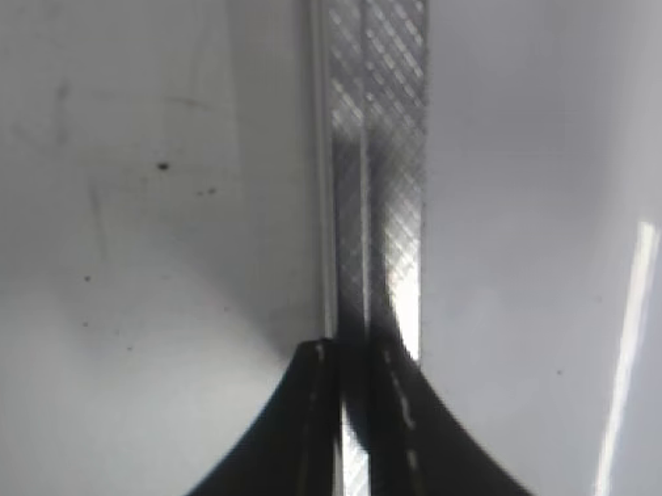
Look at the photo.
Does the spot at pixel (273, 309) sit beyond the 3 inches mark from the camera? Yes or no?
Yes.
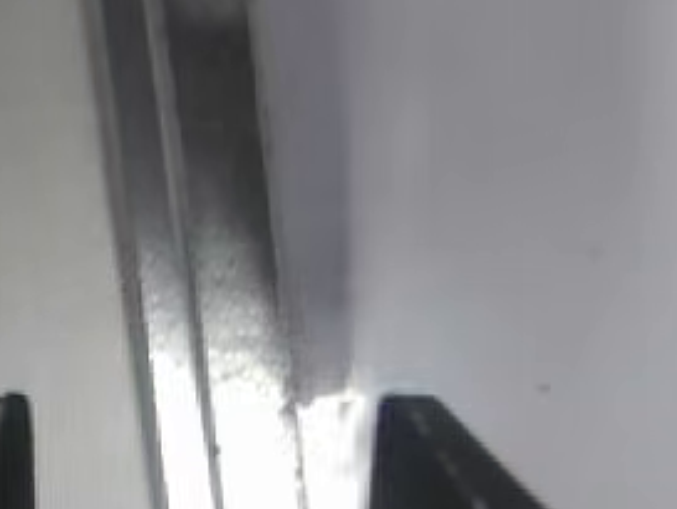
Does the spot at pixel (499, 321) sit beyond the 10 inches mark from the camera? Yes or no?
No.
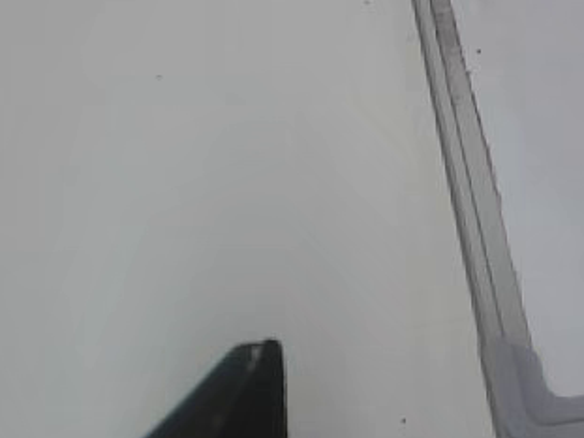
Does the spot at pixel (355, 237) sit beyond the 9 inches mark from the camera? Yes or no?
Yes.
